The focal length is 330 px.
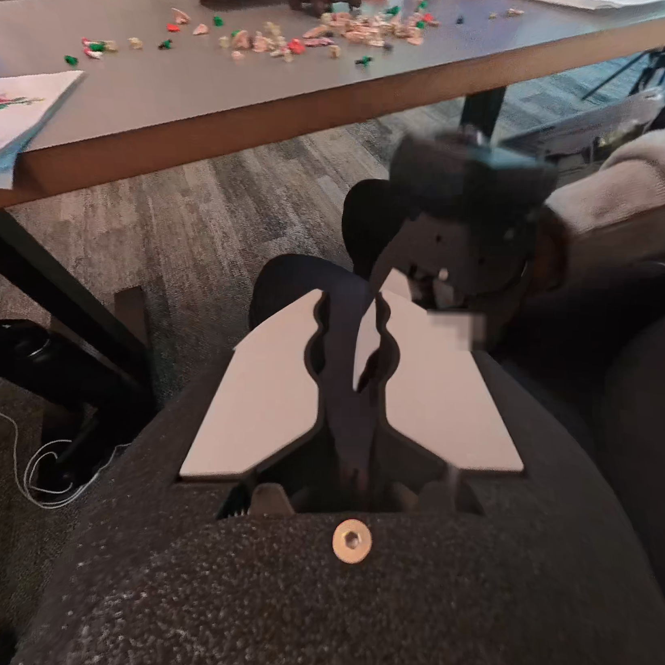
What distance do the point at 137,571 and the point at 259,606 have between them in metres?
0.022

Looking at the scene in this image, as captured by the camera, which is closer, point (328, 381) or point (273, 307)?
point (328, 381)

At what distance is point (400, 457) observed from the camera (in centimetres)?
7.1

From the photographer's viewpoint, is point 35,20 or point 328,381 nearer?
point 328,381

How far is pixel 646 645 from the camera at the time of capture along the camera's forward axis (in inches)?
1.65

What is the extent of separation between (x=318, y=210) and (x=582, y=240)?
1180 mm

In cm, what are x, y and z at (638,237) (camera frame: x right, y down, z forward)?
(20.0, -6.3, 19.7)

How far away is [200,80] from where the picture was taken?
284 millimetres

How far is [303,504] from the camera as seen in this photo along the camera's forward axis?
22.0cm

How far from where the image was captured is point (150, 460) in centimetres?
7.0

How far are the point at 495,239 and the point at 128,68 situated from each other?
0.375 metres

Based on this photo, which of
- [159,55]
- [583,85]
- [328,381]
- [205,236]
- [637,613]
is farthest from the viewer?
[583,85]

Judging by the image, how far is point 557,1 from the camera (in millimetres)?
363

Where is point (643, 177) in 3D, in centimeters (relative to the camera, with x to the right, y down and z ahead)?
(19.8, -9.9, 19.0)

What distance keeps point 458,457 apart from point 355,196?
1.381ft

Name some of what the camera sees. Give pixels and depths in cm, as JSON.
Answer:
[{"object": "grey table", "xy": [166, 95], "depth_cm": 26.8}, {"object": "beige sleeve", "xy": [645, 188], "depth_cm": 18.8}, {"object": "booklet", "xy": [3, 112], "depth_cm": 25.9}]

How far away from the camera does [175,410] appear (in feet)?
0.263

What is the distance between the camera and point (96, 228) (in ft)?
4.316
